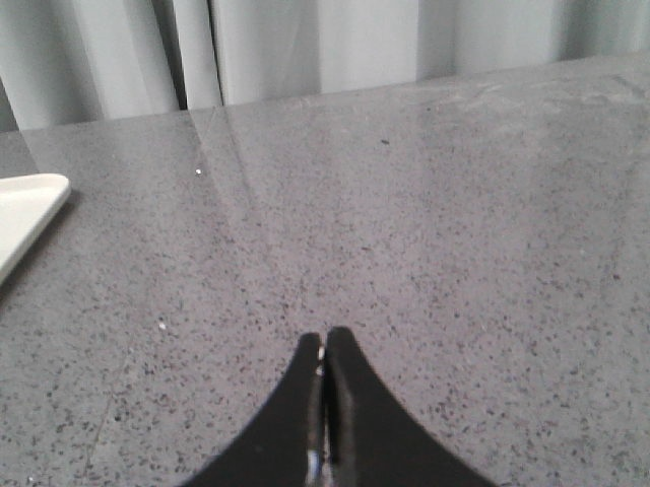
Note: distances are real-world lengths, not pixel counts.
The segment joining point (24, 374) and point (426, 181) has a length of two hundred seventy millimetres.
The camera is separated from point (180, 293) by two hundred seventy-two millimetres.
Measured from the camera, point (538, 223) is two hundred ninety-eight millimetres away.
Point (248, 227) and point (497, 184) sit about one hundred seventy-four millimetres from each other.
